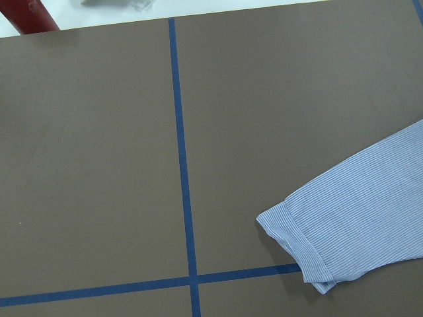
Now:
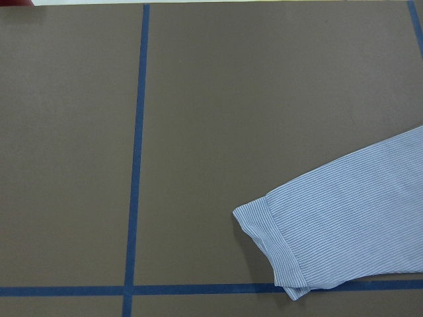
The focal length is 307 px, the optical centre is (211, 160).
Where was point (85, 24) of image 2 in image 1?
[117, 43]
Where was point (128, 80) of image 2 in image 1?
[164, 91]
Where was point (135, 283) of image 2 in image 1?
[198, 273]
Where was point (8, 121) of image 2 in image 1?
[60, 138]
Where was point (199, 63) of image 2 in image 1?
[227, 68]
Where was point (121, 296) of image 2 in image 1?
[188, 286]
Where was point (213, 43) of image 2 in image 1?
[237, 49]
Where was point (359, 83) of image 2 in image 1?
[375, 72]
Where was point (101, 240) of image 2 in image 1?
[161, 237]
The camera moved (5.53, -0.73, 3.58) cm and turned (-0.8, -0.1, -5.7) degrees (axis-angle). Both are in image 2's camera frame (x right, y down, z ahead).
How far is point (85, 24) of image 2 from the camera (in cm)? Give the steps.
In image 1: (117, 43)
Lens distortion: small
With the camera's turn undone = (117, 43) rotated by (0.8, 0.1, 5.7) degrees = (129, 29)
Shift in x = 129 − 85 = 44 px
Pixels from centre = 129 − 211 = -82 px
Depth = (focal length × move right − pixels from centre × move ahead) ÷ shift = (307 × 5.53 − (-82) × 3.58) ÷ 44 = (1697.71 − (-293.56)) ÷ 44 = 1991.27 ÷ 44 = 45.3 cm
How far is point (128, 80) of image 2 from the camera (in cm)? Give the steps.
In image 1: (164, 91)
Lens distortion: small
With the camera's turn undone = (164, 91) rotated by (0.8, 0.1, 5.7) degrees = (172, 82)
Shift in x = 172 − 128 = 44 px
Pixels from centre = 172 − 211 = -39 px
Depth = (focal length × move right − pixels from centre × move ahead) ÷ shift = (307 × 5.53 − (-39) × 3.58) ÷ 44 = (1697.71 − (-139.62)) ÷ 44 = 1837.33 ÷ 44 = 41.8 cm
